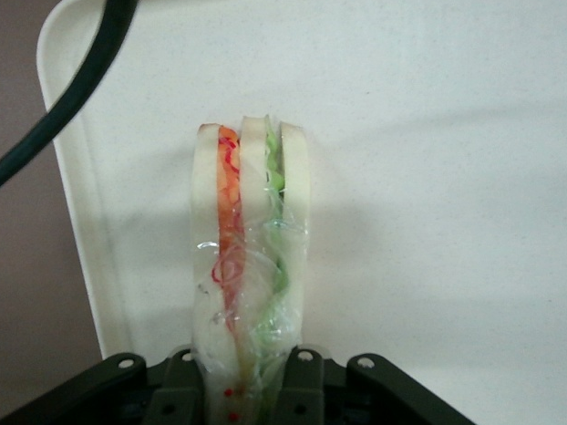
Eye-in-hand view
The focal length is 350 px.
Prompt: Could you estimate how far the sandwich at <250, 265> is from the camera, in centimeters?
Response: The camera is 12.4 cm from the sandwich at <250, 265>.

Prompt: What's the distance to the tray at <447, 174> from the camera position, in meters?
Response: Depth: 0.172 m.

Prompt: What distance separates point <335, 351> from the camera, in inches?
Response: Its depth is about 7.6 in.

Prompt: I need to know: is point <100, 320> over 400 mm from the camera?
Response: no

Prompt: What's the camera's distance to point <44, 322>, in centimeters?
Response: Its depth is about 21.3 cm.

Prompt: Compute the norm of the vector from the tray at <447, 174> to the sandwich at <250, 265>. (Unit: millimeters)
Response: 110 mm or so.

